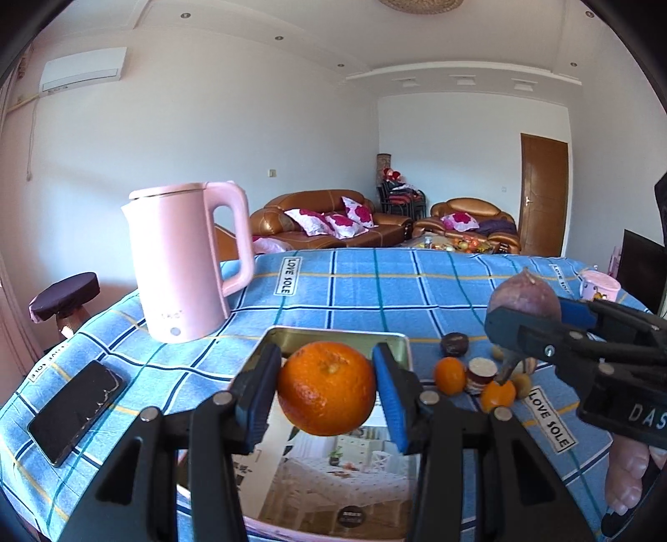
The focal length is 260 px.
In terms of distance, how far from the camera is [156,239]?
0.888 ft

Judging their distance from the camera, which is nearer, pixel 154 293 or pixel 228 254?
pixel 154 293

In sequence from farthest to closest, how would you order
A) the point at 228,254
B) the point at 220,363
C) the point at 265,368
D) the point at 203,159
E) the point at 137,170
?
the point at 203,159 → the point at 137,170 → the point at 228,254 → the point at 220,363 → the point at 265,368

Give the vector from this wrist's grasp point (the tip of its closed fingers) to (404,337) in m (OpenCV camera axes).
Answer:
(0.078, 0.017, 0.110)

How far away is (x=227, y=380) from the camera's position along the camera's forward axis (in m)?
0.250

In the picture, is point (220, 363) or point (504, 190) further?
point (504, 190)

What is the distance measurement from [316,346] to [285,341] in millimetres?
173

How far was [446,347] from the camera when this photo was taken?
0.272 m

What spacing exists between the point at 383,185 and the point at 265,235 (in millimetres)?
2450

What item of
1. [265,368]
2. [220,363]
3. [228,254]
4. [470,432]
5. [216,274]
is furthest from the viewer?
[228,254]

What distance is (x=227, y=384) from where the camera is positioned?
0.809ft

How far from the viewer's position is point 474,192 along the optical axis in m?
3.463

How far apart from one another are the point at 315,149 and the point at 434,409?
11.477 feet

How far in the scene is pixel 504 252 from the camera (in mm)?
2604

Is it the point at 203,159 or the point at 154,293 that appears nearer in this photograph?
the point at 154,293

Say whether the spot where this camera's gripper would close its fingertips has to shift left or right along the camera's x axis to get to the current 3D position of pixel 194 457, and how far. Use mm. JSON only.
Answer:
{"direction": "left", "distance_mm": 35}

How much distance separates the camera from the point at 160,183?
1717 millimetres

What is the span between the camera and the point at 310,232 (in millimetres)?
2312

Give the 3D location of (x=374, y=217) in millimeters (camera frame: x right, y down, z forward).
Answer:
(677, -949, 3465)

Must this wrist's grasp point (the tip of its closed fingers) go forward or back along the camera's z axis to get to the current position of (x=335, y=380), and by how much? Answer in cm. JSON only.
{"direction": "back", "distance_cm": 3.3}

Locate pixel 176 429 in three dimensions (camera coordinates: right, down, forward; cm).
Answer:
(-4.9, 4.8, 6.4)

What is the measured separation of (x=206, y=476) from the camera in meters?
0.045

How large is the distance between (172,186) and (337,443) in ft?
1.088

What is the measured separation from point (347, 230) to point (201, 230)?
7.748 feet

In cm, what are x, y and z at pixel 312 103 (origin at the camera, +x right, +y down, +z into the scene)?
(-17.8, -244.2, 278.5)

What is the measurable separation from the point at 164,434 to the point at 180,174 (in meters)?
2.402

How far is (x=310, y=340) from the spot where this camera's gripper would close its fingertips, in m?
0.144
